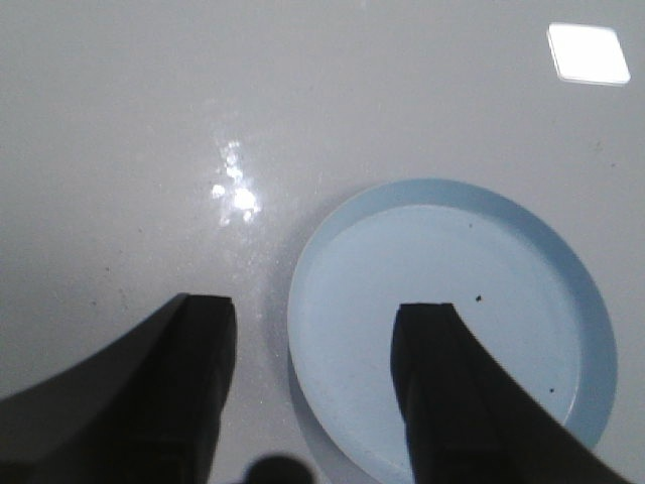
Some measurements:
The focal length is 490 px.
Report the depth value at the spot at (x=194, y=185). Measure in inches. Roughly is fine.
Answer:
around 13in
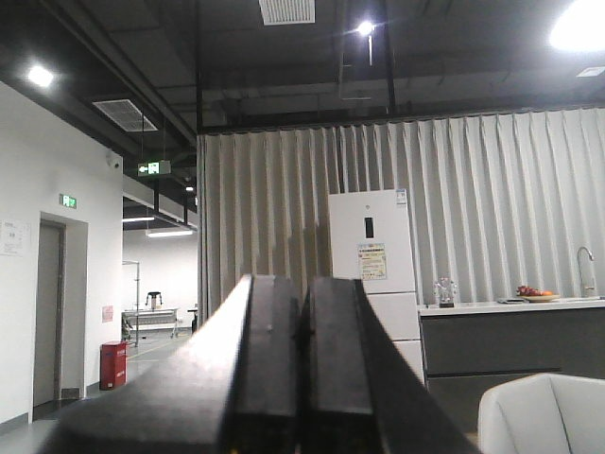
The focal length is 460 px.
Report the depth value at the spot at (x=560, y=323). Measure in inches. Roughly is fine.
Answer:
around 137in
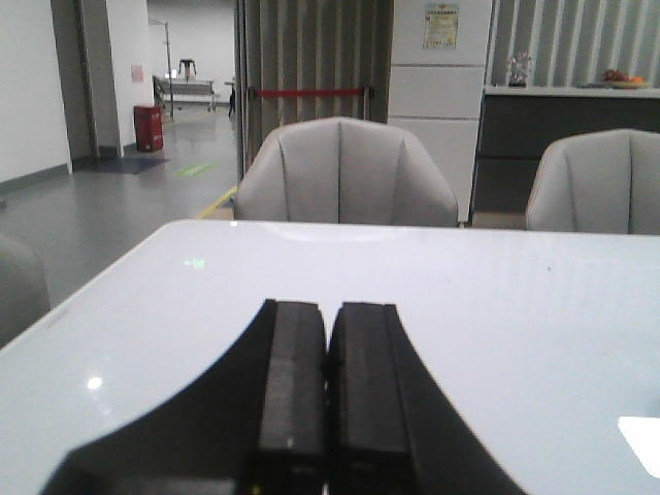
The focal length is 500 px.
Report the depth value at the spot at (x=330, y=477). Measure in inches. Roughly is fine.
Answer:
around 3in
